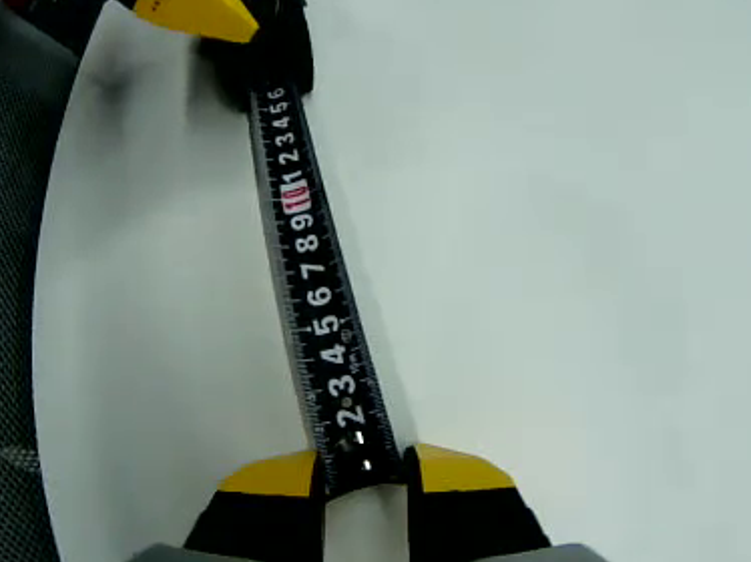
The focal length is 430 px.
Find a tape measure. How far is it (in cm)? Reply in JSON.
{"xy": [336, 380], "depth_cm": 12.4}
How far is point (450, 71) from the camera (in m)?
0.194
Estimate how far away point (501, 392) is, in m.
0.132
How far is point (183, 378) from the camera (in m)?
0.142
